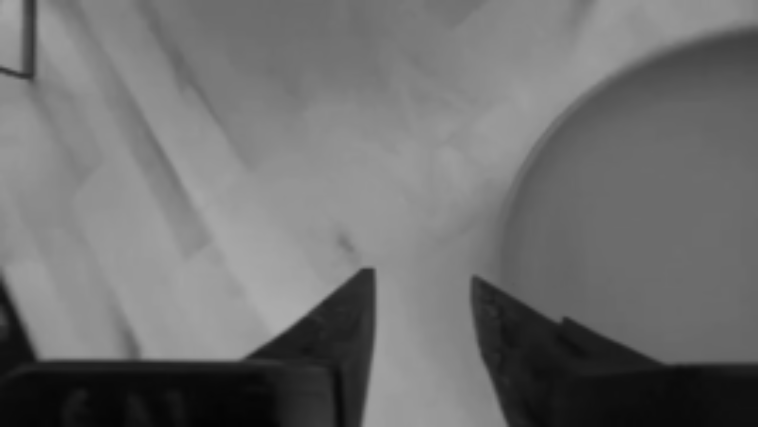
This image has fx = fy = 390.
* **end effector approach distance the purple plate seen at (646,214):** 2.4 in
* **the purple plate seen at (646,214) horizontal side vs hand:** right
